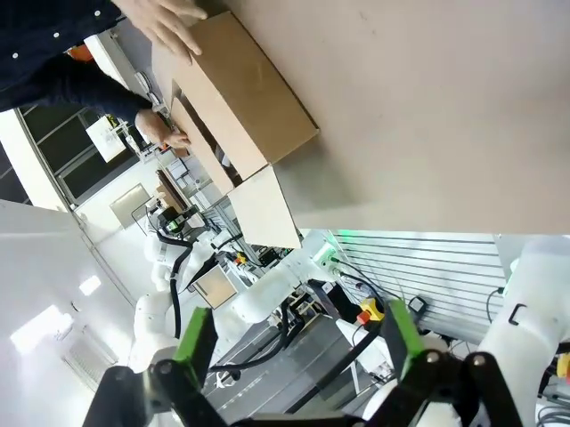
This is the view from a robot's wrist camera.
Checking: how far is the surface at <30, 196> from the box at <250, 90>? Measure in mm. I get 6861 mm.
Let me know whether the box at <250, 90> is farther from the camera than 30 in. no
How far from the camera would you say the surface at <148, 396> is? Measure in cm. Somewhere near 9 cm.
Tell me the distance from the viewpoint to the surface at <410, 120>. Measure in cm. The camera is 33 cm from the surface at <410, 120>.
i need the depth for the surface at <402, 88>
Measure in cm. Estimated at 31 cm.
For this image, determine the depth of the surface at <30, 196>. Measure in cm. 503 cm or so.
